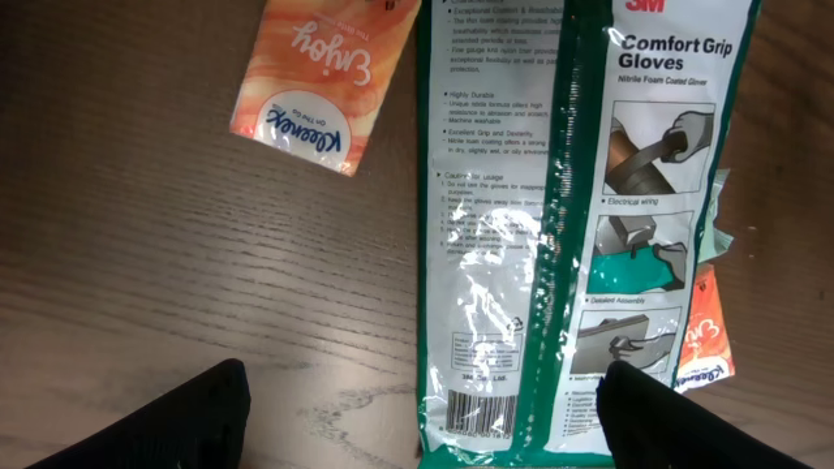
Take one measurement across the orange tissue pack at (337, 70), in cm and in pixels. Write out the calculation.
Real size ~ 5.0 cm
Endpoints: (257, 40), (386, 89)
Size in pixels = sqrt((386 - 257)**2 + (89 - 40)**2) = 138 px
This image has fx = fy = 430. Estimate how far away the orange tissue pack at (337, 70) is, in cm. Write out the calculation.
Depth = focal length * real size / size in pixels = 430 * 5.0 / 138 = 15.6 cm
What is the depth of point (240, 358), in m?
0.218
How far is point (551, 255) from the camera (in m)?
0.190
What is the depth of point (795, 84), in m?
0.222
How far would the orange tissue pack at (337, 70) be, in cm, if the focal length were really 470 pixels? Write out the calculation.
Depth = focal length * real size / size in pixels = 470 * 5.0 / 138 = 17.0 cm
